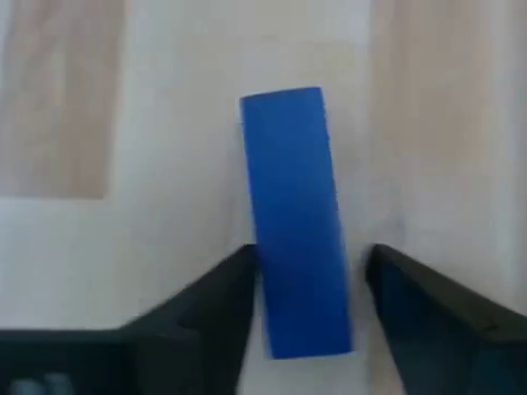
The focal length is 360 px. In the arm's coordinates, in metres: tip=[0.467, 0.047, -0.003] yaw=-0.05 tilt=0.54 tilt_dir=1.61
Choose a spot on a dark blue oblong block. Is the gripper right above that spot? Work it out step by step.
Dark blue oblong block: at (295, 219)
Where the gripper would land: (313, 259)
Offset right in the image ≈ -0.005 m
Offset up in the image ≈ 0.010 m
Image right, in the arm's axes = (cos(yaw), sin(yaw)) = (cos(-0.05), sin(-0.05)) = (0.999, -0.050)
Image up, in the arm's axes = (-sin(yaw), cos(yaw)) = (0.050, 0.999)
Move = offset right × image right + offset up × image up = -0.005 × (0.999, -0.050) + 0.010 × (0.050, 0.999) = (-0.004, 0.010) m
New position = tip + move = (0.467, 0.047) + (-0.004, 0.010) = (0.463, 0.057) m
Length of the move = √((-0.004)² + 0.010²) = 0.011 m
Lined up (within 0.02 m)? 0.011 < 0.02, so yes
